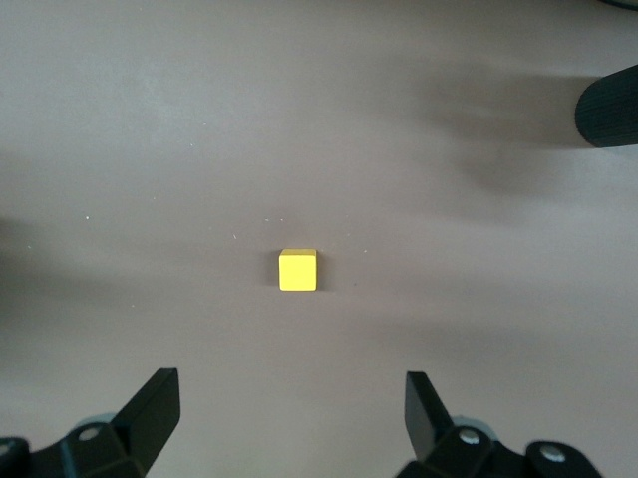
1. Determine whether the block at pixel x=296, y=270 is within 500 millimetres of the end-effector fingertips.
yes
